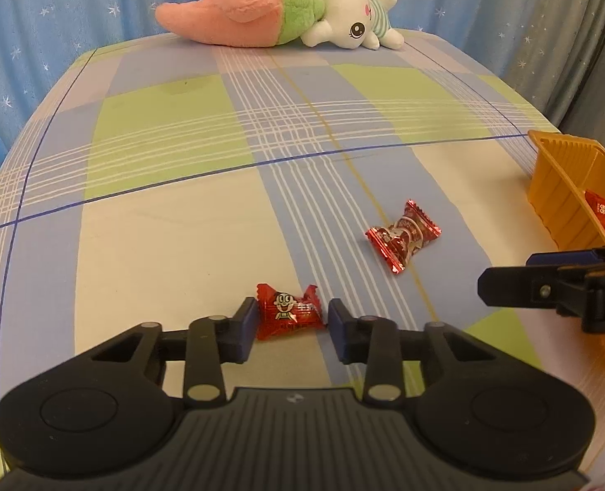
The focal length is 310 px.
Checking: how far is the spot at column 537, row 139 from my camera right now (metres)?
0.209 m

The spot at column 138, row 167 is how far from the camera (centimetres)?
22.8 cm

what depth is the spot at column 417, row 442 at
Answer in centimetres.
4.7 cm

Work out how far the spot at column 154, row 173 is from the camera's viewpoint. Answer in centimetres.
22.5 cm

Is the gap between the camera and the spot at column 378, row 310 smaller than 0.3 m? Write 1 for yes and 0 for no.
1

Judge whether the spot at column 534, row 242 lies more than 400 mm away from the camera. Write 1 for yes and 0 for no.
0

